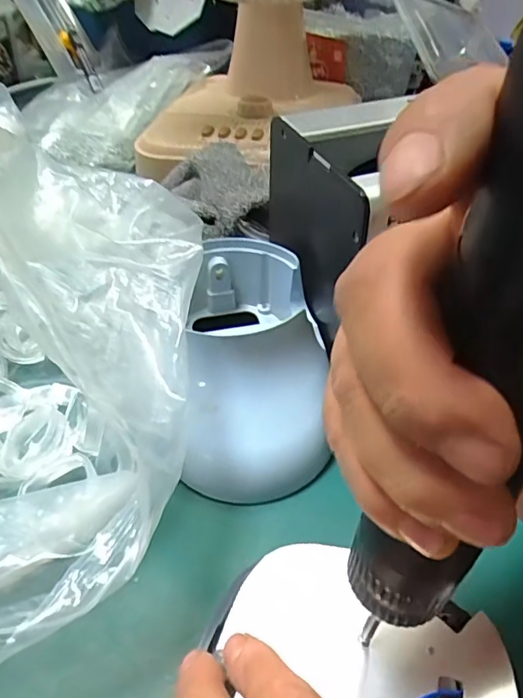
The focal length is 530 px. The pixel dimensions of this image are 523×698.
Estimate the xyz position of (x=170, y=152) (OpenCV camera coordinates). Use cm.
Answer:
(-9.6, -20.8, 55.8)

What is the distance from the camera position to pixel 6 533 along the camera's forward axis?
22.8cm

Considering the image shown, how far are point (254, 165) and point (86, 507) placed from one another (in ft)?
1.28

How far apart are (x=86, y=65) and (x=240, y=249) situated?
60.1 cm

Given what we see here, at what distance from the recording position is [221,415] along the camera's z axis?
29.0 cm

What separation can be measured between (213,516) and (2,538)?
110 millimetres

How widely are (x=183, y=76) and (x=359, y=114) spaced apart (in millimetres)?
405

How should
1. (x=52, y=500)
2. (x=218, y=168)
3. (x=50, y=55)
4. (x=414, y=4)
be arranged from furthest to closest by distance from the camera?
(x=50, y=55)
(x=414, y=4)
(x=218, y=168)
(x=52, y=500)

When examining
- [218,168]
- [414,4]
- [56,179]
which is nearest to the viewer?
[56,179]

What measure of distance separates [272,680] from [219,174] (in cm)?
38.6

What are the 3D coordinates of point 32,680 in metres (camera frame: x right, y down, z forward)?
(-0.104, 0.150, 0.239)

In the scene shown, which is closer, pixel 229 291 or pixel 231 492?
pixel 231 492

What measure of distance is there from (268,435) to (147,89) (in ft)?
1.74

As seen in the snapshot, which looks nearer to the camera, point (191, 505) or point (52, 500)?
point (52, 500)

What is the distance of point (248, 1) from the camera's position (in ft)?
1.81

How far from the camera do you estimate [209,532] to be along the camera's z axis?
289mm

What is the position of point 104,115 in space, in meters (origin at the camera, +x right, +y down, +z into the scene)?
(-0.188, -0.281, 0.635)

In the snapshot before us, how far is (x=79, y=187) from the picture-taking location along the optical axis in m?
0.33

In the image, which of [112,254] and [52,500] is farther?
[112,254]

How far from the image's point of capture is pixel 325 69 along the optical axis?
2.439 ft

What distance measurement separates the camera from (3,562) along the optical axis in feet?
0.71

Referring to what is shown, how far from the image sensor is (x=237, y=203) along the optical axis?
437 millimetres

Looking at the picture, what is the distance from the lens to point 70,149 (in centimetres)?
64.6
